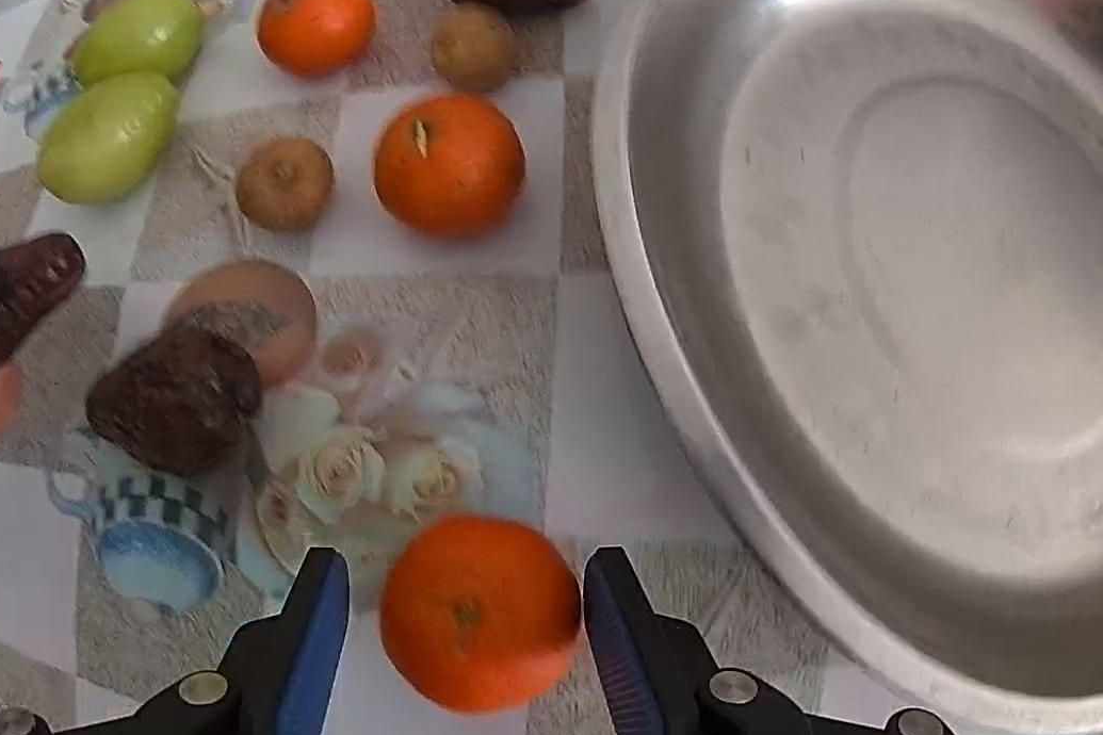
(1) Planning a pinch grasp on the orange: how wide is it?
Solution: 1.4 inches.
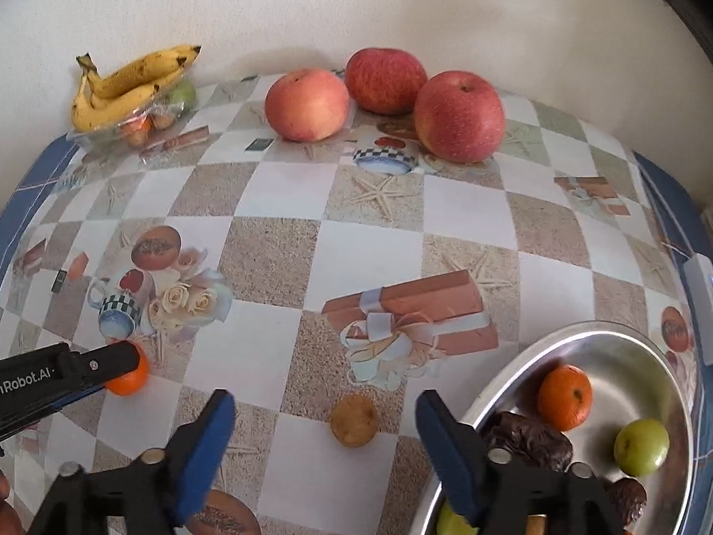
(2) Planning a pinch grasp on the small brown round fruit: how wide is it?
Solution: 0.9 inches.
